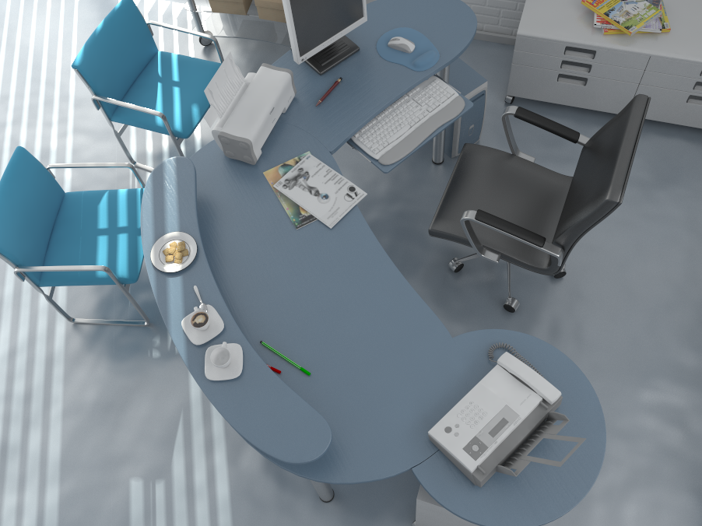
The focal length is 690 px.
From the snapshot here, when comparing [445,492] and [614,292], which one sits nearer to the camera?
[445,492]

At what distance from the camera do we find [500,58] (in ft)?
12.7

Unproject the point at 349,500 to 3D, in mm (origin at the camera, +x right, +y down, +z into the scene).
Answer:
(-8, 954, 2768)

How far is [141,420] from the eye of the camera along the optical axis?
2997 mm

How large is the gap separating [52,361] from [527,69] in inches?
106

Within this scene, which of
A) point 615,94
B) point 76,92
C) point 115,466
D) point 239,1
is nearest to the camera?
point 115,466

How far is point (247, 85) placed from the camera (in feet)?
8.93

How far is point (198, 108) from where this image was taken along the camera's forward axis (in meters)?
3.33

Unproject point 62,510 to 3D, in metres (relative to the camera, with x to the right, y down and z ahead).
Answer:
(-1.19, 1.02, 2.83)

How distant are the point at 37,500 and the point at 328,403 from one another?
150cm

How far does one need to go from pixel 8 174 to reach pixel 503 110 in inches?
95.7

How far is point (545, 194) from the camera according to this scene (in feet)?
9.63

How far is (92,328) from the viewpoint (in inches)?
127

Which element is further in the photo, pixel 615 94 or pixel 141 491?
pixel 615 94

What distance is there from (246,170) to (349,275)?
24.7 inches

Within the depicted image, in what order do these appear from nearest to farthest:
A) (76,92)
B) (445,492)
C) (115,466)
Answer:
(445,492) < (115,466) < (76,92)

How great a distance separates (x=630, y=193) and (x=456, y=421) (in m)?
1.87

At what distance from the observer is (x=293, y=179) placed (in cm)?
262

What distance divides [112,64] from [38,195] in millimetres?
767

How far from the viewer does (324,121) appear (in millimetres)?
2759

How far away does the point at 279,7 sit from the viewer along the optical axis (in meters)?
3.64

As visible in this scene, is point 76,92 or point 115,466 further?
point 76,92

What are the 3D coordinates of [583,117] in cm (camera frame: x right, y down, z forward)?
(122, -76, 363)
